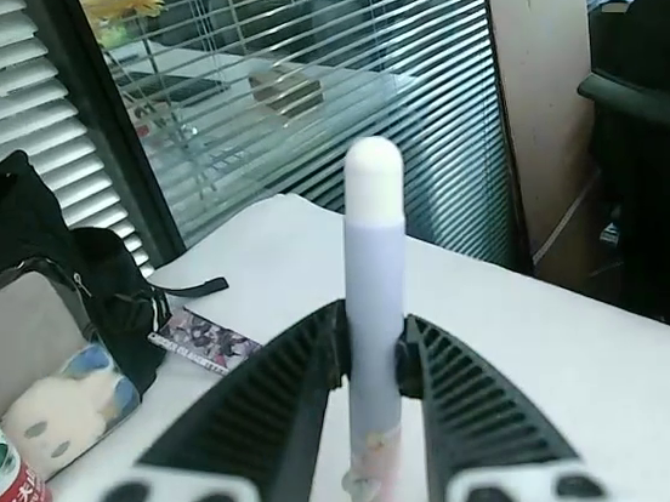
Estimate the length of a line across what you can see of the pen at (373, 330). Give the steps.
True size ≈ 1.3 cm
Opposite edges: (350, 330), (402, 330)
Apparent size = 402 - 350 = 52 px
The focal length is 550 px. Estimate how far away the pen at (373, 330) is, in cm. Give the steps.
Depth = focal length * true size / apparent size = 550 * 1.3 / 52 = 13.8 cm
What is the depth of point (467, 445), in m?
0.09
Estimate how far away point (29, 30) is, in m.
0.56
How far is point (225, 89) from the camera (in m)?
0.77
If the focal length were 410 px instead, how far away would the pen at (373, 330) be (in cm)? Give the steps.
Depth = focal length * true size / apparent size = 410 * 1.3 / 52 = 10.2 cm
